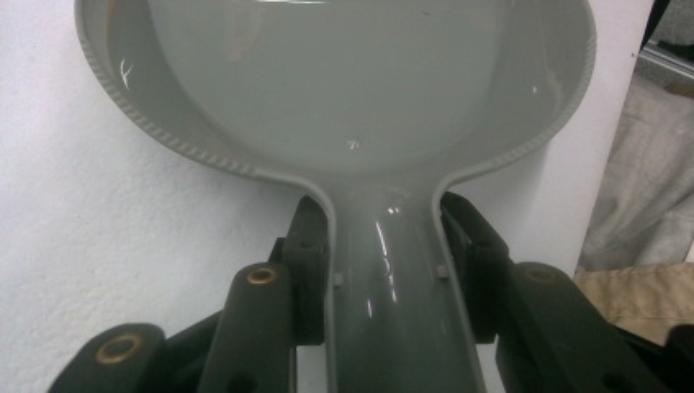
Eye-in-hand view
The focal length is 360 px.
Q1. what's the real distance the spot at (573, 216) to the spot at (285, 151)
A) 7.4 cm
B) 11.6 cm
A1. B)

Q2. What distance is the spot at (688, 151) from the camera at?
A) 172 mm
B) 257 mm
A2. B)

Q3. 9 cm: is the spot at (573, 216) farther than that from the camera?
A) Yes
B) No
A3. A)

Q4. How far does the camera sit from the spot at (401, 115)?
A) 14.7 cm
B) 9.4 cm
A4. A)

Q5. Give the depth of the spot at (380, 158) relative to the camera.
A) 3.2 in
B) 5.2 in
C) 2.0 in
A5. B)

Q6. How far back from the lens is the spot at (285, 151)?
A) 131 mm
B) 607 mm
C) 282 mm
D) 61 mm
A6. A)

